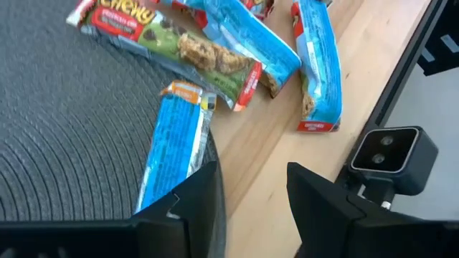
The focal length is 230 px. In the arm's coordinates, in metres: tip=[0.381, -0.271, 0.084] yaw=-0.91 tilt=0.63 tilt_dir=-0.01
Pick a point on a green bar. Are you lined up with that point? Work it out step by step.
Green bar: pixel (176, 44)
Spot straight below the gripper: (210, 168)
Offset right in the image ≈ -0.030 m
Offset up in the image ≈ 0.078 m
Image right, in the arm's axes = (cos(yaw), sin(yaw)) = (cos(-0.91), sin(-0.91)) = (0.614, -0.790)
Image up, in the arm's axes = (-sin(yaw), cos(yaw)) = (0.790, 0.614)
Move = offset right * image right + offset up * image up = -0.030 * (0.614, -0.790) + 0.078 * (0.790, 0.614) = (0.043, 0.072) m
Target = tip + move = (0.381, -0.271) + (0.043, 0.072) = (0.424, -0.199) m
Length of the move = sqrt(0.043^2 + 0.072^2) = 0.084 m
Lined up (within 0.02 m)? 0.084 >= 0.02, so no
